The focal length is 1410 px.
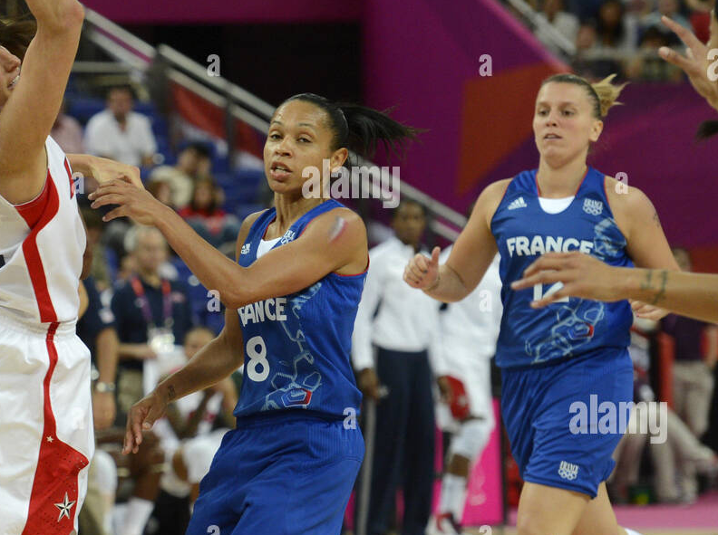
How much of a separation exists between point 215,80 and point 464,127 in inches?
87.6

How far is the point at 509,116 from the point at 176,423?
4.89 metres

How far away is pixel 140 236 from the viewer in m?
8.69

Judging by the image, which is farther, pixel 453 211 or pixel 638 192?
pixel 453 211

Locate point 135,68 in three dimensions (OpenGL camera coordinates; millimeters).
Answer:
(-1944, 1735, -12202)

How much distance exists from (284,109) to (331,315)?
67cm

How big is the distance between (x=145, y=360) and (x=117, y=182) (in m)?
4.92

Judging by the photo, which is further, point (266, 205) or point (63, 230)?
point (266, 205)

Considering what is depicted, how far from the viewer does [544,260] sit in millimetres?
3103

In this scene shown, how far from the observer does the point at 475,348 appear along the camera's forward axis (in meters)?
9.74

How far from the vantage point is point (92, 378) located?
793cm

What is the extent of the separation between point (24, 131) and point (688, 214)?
9425mm

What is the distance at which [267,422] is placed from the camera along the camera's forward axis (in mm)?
4201

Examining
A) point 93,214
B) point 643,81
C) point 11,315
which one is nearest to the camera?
point 11,315

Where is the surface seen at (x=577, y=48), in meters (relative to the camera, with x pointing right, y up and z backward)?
(2.00, 2.00, -12.81)

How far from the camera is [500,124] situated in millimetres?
12133

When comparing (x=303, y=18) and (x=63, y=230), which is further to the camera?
(x=303, y=18)

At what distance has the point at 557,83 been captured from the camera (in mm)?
5541

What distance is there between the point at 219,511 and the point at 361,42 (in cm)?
1143

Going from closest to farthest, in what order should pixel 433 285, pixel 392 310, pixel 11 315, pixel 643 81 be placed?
pixel 11 315
pixel 433 285
pixel 392 310
pixel 643 81

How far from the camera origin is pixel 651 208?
5412 mm

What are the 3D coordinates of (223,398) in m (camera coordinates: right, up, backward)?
(-0.82, -0.80, -8.59)

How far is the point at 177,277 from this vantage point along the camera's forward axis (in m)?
9.66
